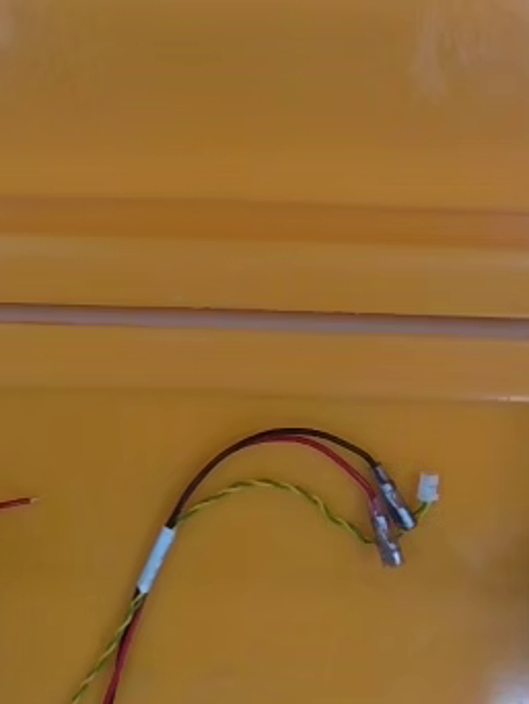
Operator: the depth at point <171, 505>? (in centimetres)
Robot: 25.4 cm.
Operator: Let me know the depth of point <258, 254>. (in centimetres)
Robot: 17.6 cm.
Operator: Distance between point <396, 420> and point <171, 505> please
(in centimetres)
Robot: 7.5 cm.
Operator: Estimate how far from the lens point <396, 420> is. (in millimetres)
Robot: 253 mm.
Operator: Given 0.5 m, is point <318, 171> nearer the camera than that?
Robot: Yes.
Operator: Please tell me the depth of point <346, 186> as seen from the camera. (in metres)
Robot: 0.237 m.
